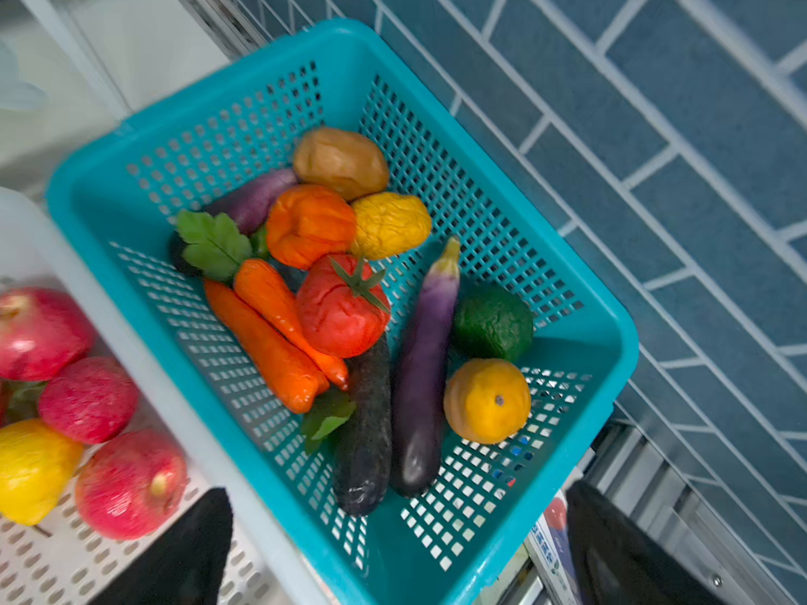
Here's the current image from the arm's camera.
With x increasing rightward, is the step dx from the teal basket @ x=228, y=135 to the image centre positive?
Yes.
Taking image rows numbered from the top, is the row of the cucumber minus the row of the tomato @ x=343, y=311 positive or negative?
Positive.
